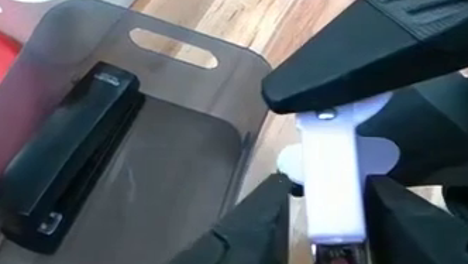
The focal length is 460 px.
**Question:** The black stapler is how far from the camera? I need it in centimetres. Answer in JSON.
**Answer:** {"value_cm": 24}

**Question:** If you measured the black stapler with a tape, what would you get along its longest side? I need it in centimetres. Answer in JSON.
**Answer:** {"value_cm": 12}

